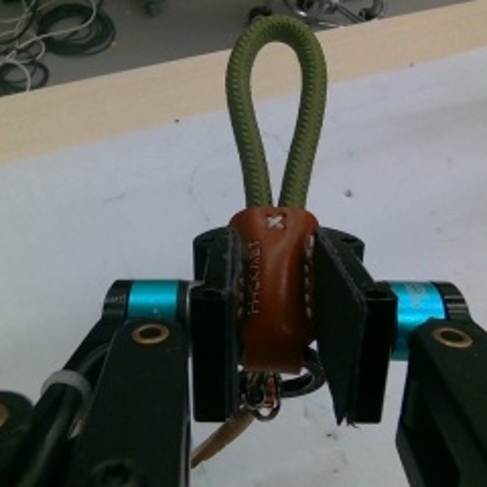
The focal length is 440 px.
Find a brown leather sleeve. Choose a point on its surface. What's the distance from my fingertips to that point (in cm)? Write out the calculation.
Where the fingertips would meet: at (269, 272), depth ≈ 11.4 cm
Brown leather sleeve: at (274, 228), depth ≈ 9.8 cm
Ahead = object depth - fingertip depth = 9.8 - 11.4 = -1.6 cm
Right of the fingertips ≈ 0.0 cm
Down from the fingertips ≈ -1.1 cm
Total distance = √(ahead² + right² + down²) = √((-1.6)² + 0.0² + (-1.1)²) = 1.9 cm
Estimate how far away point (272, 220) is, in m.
0.100
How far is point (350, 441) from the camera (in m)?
0.205
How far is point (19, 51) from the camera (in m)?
1.224
